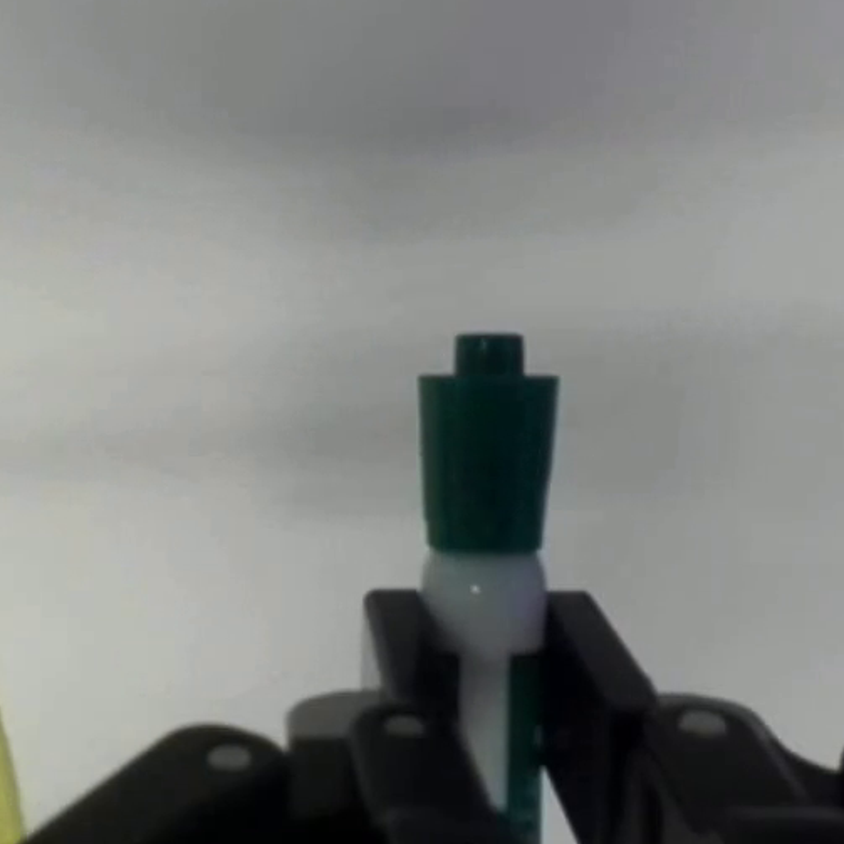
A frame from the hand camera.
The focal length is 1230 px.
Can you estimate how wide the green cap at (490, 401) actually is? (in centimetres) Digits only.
1.7
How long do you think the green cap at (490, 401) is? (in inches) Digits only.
1.2
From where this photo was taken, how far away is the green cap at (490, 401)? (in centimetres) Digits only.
16.0
